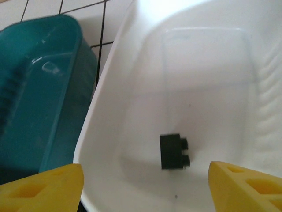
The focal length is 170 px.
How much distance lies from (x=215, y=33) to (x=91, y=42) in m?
0.188

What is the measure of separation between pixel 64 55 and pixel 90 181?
0.215 meters

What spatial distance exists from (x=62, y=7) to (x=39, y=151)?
28.1 cm

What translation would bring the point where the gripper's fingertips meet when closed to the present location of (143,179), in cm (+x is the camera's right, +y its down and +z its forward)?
(0.0, 4.2, 9.1)

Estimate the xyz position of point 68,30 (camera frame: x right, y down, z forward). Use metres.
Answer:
(-0.098, -0.105, 0.236)

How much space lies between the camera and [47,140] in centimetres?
23.8

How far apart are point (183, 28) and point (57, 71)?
0.202 meters

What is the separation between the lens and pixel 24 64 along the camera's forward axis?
0.942ft

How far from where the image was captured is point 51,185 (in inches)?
2.63

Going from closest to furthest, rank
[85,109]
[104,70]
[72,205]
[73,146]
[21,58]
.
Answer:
[72,205]
[104,70]
[73,146]
[85,109]
[21,58]

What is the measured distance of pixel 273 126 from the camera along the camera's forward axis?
14.7cm

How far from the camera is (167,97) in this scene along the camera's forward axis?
0.210m

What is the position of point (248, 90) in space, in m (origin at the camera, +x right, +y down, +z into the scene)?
(0.117, -0.019, 0.187)

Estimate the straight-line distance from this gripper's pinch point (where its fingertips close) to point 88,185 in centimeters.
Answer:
7.3

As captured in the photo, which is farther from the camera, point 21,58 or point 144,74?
point 21,58

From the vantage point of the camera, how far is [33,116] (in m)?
0.260

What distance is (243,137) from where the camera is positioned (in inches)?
6.78

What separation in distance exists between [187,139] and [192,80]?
72mm

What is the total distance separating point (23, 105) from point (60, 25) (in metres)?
0.138

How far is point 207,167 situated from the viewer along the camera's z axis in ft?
0.565

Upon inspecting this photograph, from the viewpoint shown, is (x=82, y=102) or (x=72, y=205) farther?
(x=82, y=102)

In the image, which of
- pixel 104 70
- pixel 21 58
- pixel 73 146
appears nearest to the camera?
pixel 104 70

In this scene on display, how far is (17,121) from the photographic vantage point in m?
0.264

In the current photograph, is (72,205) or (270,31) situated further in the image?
(270,31)

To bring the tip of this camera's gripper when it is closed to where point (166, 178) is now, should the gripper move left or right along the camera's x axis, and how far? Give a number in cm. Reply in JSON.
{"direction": "right", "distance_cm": 2.4}

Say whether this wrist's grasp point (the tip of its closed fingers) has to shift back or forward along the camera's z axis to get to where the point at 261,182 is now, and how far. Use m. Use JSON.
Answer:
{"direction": "back", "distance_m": 0.023}

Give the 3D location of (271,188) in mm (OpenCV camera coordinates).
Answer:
(52, 32, 68)
